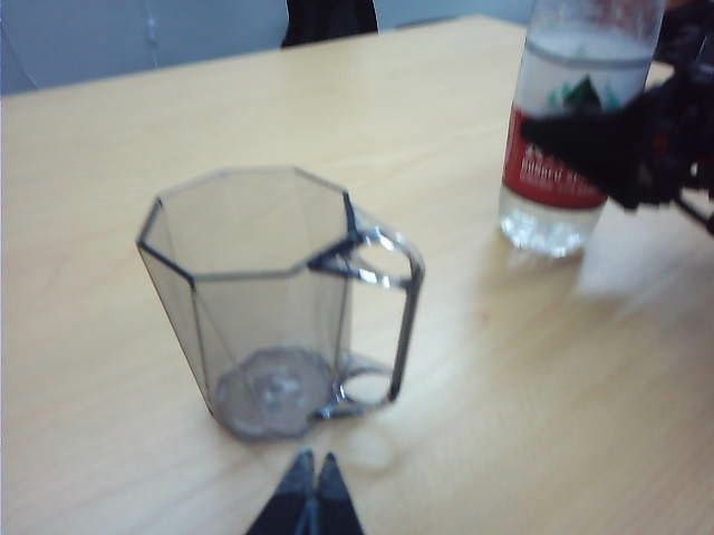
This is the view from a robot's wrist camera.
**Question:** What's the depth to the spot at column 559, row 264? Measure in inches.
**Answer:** 13.5 inches

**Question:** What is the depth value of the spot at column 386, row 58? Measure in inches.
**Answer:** 28.2 inches

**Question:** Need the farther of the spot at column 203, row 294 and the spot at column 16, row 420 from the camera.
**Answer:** the spot at column 16, row 420

